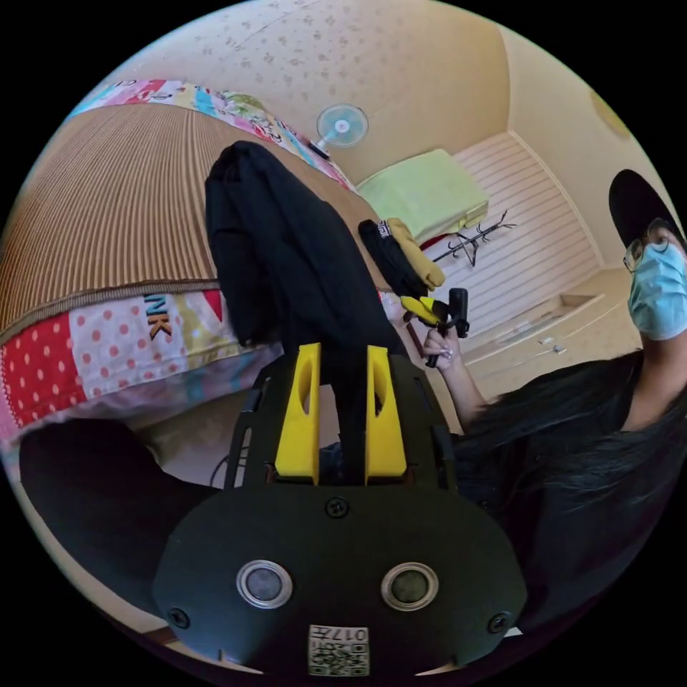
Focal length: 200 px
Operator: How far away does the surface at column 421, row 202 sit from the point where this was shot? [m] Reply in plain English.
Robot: The surface at column 421, row 202 sits 2.2 m from the camera.
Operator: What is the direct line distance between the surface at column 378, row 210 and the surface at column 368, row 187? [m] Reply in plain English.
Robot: The actual distance between the surface at column 378, row 210 and the surface at column 368, row 187 is close to 0.4 m.
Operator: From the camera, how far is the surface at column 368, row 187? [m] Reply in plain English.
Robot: From where the picture was taken, the surface at column 368, row 187 is about 2.3 m away.
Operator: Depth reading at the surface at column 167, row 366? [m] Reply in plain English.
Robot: Relative to the camera, the surface at column 167, row 366 sits at a depth of 0.2 m.
